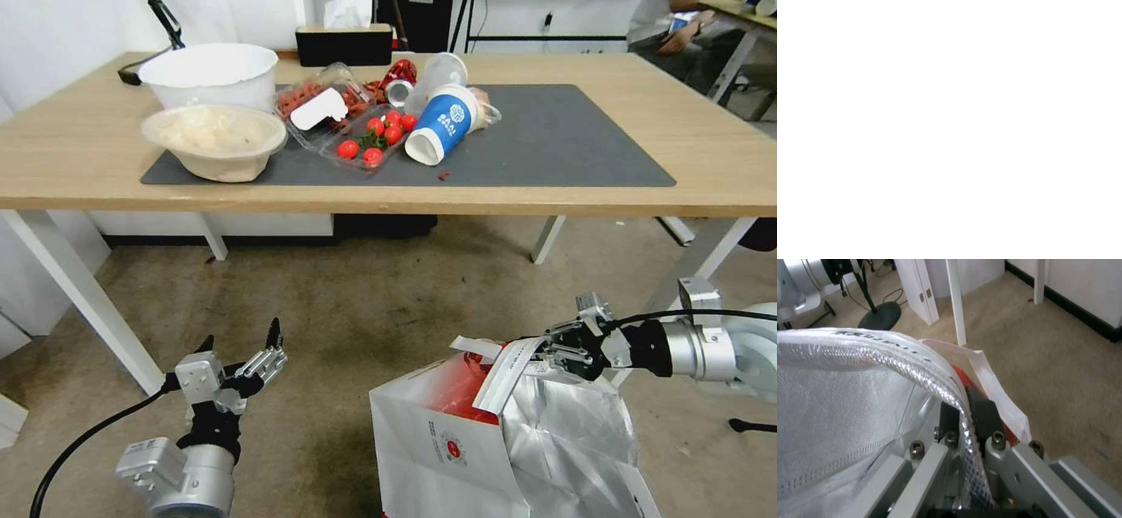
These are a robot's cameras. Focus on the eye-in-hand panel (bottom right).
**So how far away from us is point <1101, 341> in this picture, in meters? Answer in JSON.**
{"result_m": 0.795}

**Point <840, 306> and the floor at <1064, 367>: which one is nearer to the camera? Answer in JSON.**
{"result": "floor at <1064, 367>"}

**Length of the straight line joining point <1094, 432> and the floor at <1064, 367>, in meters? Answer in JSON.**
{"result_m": 0.253}

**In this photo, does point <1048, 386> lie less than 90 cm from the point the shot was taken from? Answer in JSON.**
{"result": true}

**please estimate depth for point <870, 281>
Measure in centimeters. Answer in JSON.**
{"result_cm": 216.0}

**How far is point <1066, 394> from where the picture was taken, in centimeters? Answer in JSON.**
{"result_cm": 70.9}

